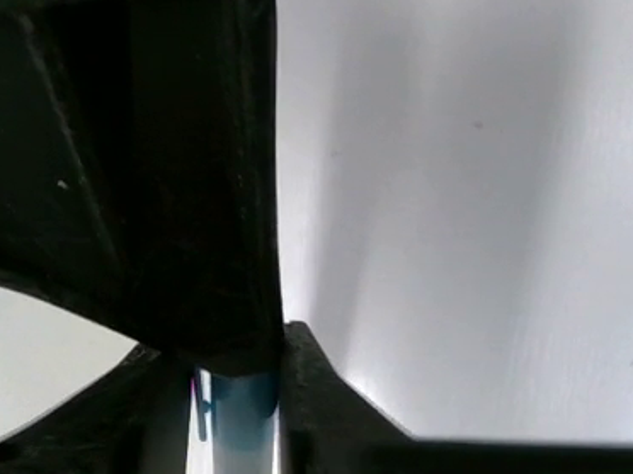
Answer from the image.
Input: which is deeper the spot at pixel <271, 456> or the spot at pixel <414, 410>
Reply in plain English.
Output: Depth comparison of the spot at pixel <271, 456> and the spot at pixel <414, 410>: the farther is the spot at pixel <414, 410>.
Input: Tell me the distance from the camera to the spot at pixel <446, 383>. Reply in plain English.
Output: Seen from the camera, the spot at pixel <446, 383> lies at a depth of 0.290 metres.
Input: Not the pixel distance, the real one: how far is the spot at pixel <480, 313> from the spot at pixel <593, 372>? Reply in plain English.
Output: Taking depth into account, the spot at pixel <480, 313> and the spot at pixel <593, 372> are 0.051 metres apart.
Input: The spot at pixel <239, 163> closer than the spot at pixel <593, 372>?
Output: Yes
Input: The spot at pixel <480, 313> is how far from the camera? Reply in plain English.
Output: Looking through the camera, the spot at pixel <480, 313> is about 0.290 metres away.
